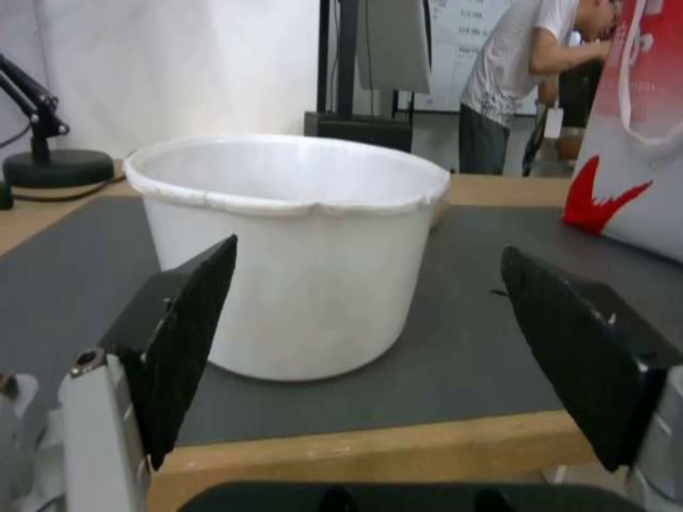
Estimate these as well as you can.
Depth of the white bowl at column 292, row 242 from the viewer?
[A] 9cm [B] 30cm [C] 17cm [D] 5cm

[C] 17cm

The spot at column 660, row 270 and the spot at column 424, row 133: which of them is farther from the lens?
[A] the spot at column 424, row 133 [B] the spot at column 660, row 270

[A] the spot at column 424, row 133

How far back from the lens is the spot at column 482, row 142?
[A] 110cm [B] 189cm [C] 325cm

[B] 189cm

Say the depth of the spot at column 63, row 191.
[A] 7cm [B] 26cm [C] 14cm [D] 50cm

[D] 50cm

Not the pixel distance, the real one: how far is the white bowl at column 292, row 242 from the spot at column 63, row 191?
[A] 51cm [B] 30cm

[A] 51cm

